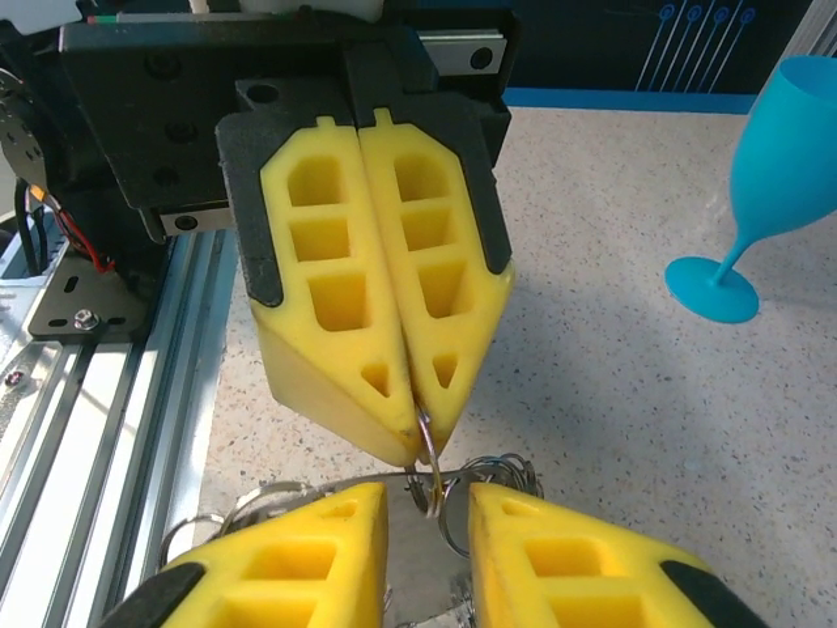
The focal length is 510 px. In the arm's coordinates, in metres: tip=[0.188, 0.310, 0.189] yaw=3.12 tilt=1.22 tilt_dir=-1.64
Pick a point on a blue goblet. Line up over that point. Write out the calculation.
Blue goblet: pixel (785, 170)
Spot straight below the gripper: below the picture
Offset right in the picture ≈ 0.223 m
Offset up in the picture ≈ 0.233 m
Picture right, in the arm's axes = (cos(yaw), sin(yaw)) = (cos(3.12), sin(3.12)) = (-1.000, 0.022)
Picture up, in the arm's axes = (-sin(yaw), cos(yaw)) = (-0.022, -1.000)
Move = offset right × picture right + offset up × picture up = 0.223 × (-1.000, 0.022) + 0.233 × (-0.022, -1.000) = (-0.228, -0.228) m
New position = tip + move = (0.188, 0.310) + (-0.228, -0.228) = (-0.040, 0.082) m
Length of the move = √((-0.228)² + (-0.228)²) = 0.322 m
Lined up already (within 0.02 m)? 0.322 ≥ 0.02, so no
